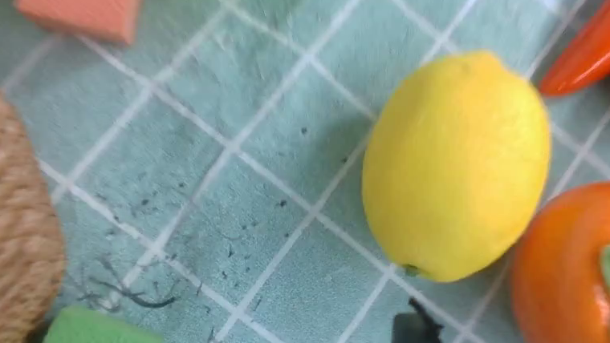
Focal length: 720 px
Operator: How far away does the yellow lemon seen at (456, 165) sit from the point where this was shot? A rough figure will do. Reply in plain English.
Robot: It's 0.24 meters away.
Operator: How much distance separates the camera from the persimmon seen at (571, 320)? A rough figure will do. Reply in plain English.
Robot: Its depth is about 0.24 meters.
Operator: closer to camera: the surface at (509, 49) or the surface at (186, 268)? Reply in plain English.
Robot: That would be the surface at (186, 268).
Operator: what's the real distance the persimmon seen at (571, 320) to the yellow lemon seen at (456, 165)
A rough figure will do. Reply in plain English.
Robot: Around 0.07 meters.
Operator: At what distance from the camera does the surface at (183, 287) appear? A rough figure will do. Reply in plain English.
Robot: The surface at (183, 287) sits about 0.28 meters away.
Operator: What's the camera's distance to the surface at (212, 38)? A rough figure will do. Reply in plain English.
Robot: 0.30 meters.
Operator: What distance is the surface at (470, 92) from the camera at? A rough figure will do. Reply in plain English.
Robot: It's 0.24 meters away.
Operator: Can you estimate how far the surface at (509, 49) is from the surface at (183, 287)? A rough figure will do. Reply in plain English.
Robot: Just about 0.18 meters.
